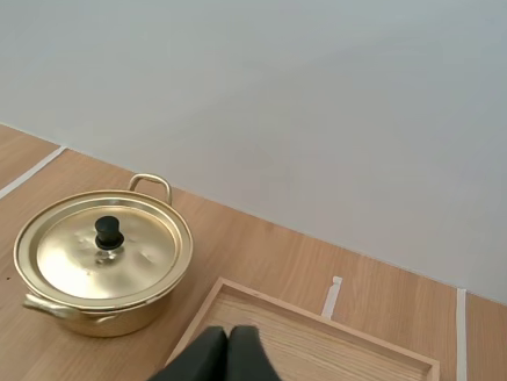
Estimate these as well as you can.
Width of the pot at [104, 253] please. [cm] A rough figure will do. Approximately 16 centimetres
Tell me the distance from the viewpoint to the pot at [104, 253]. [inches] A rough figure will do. Approximately 17 inches
